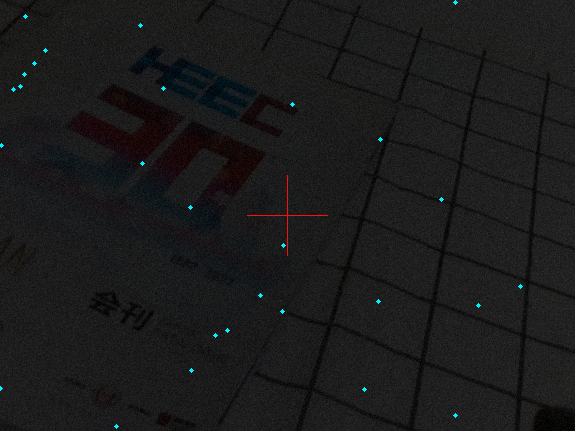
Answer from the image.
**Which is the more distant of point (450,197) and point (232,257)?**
Point (450,197)

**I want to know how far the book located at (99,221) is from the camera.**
39.5 centimetres

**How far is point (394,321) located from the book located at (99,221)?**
15.4 centimetres

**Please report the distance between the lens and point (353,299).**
40.4 centimetres

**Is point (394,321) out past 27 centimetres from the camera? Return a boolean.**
True

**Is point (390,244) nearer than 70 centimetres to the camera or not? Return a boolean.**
True

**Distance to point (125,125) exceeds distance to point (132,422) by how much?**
12.8 centimetres

